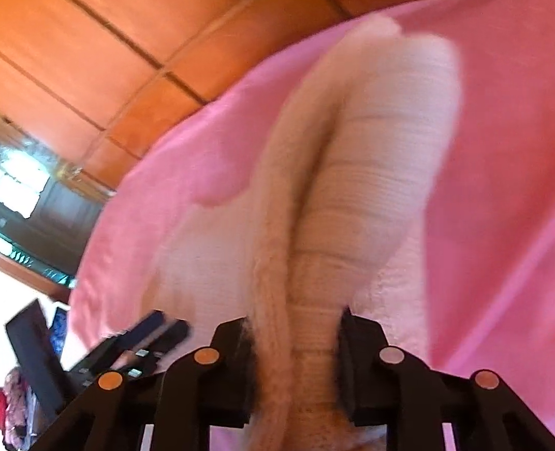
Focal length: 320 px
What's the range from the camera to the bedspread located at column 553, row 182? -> 148 mm.
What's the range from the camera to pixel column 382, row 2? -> 375 mm.
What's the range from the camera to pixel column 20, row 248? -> 2705 mm.
